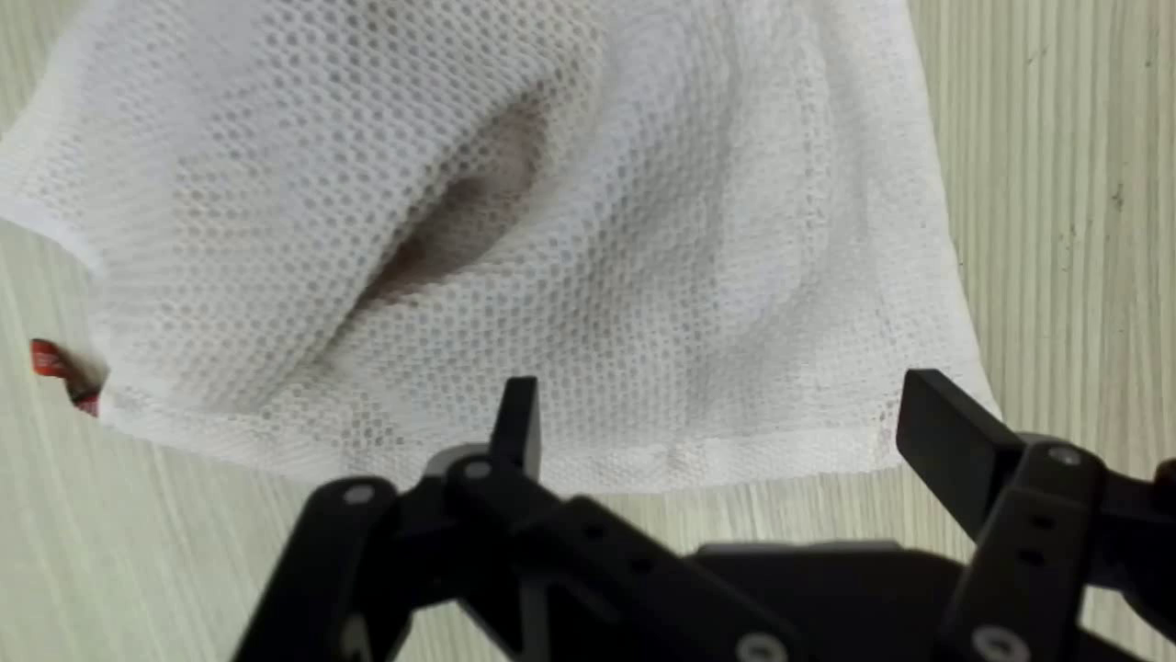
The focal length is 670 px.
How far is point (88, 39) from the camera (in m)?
0.23
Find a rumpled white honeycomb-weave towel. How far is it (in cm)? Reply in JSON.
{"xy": [589, 267], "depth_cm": 21.4}
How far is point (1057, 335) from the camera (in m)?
0.27
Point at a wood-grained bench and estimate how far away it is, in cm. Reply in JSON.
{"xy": [1057, 231], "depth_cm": 25.9}
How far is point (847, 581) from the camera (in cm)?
9.0
